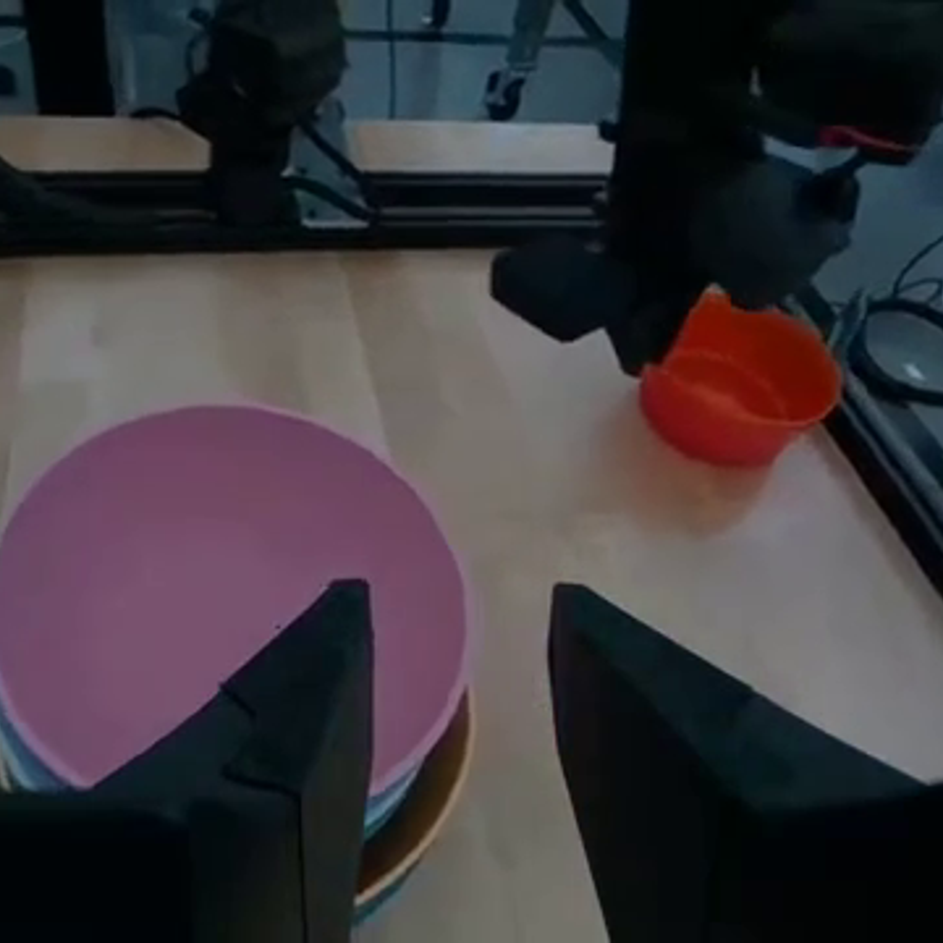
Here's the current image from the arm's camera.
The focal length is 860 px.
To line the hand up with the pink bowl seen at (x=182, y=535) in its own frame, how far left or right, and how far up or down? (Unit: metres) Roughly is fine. Left by 0.08 metres / down by 0.08 metres
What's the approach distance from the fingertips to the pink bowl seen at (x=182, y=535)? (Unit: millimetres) 194 millimetres
